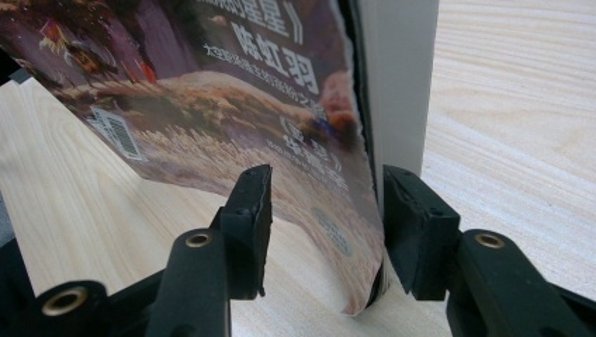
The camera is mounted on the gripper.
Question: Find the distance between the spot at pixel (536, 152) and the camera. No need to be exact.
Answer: That's 156 mm.

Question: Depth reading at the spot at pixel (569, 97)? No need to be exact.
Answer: The camera is 171 mm from the spot at pixel (569, 97).

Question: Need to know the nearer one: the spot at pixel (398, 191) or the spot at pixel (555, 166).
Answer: The spot at pixel (398, 191) is the nearer one.

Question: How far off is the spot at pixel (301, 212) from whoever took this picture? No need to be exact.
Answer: Depth: 144 mm.

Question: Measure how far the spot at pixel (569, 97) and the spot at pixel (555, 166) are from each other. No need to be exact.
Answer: About 52 mm, straight-line.

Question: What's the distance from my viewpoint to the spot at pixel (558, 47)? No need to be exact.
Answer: 196 mm.

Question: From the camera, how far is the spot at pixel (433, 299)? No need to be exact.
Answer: About 74 mm.

